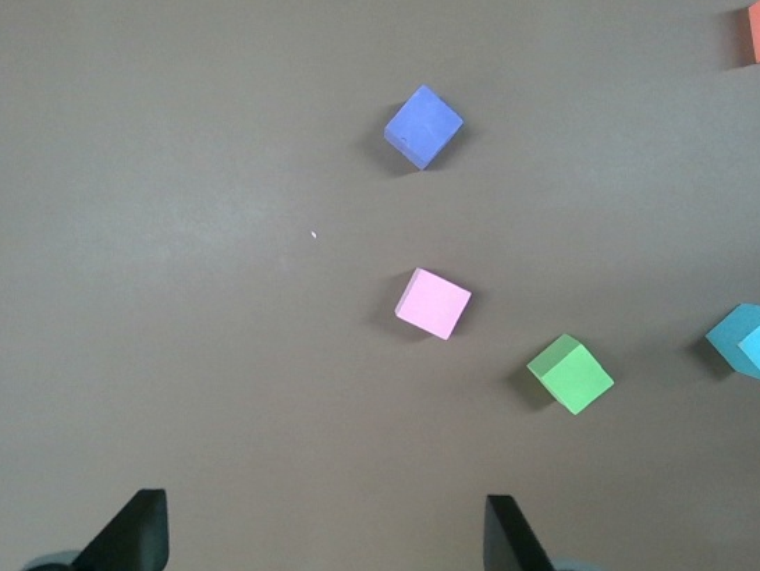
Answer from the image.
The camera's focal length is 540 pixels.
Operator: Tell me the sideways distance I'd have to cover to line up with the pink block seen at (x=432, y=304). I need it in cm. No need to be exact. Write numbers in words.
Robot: nine centimetres right
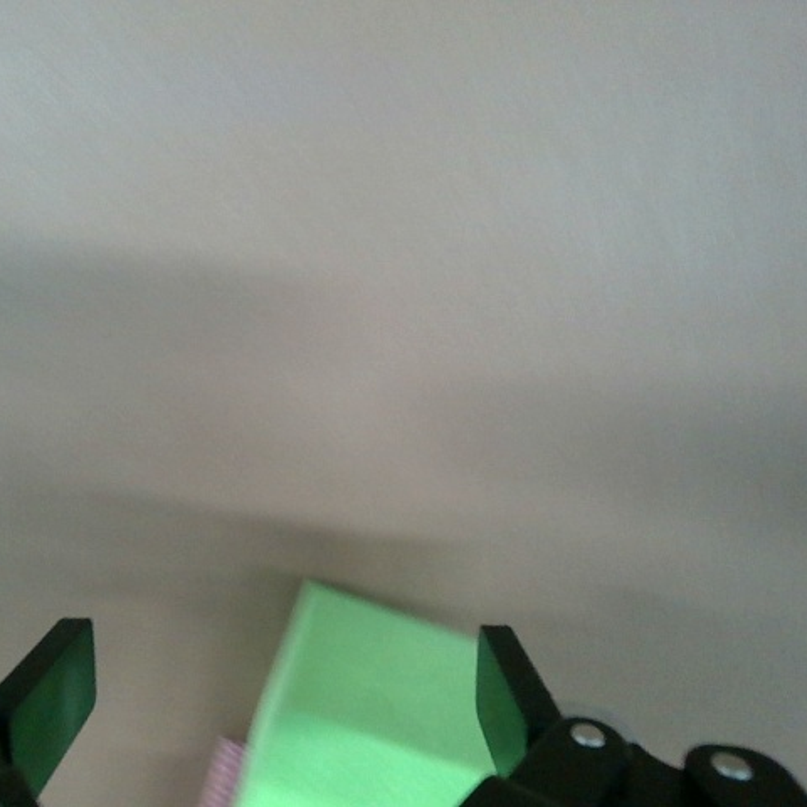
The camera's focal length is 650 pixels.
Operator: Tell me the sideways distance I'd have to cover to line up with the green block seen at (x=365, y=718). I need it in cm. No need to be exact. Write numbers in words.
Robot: two centimetres right
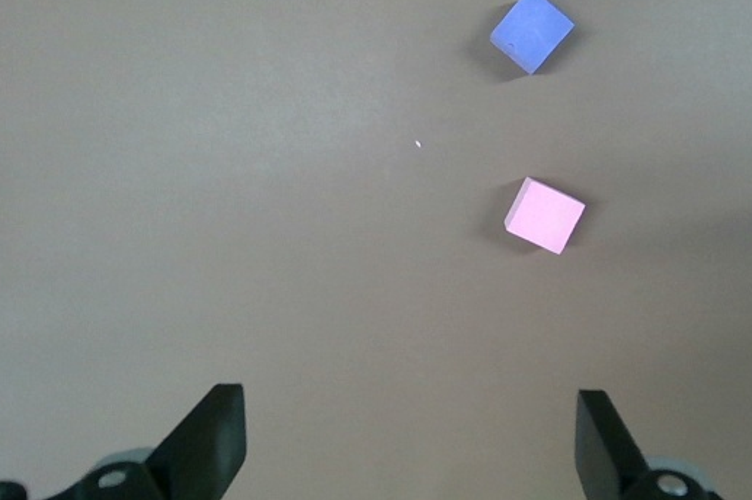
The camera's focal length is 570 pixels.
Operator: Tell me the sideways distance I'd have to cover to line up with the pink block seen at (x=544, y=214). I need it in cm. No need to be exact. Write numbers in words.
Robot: eleven centimetres right
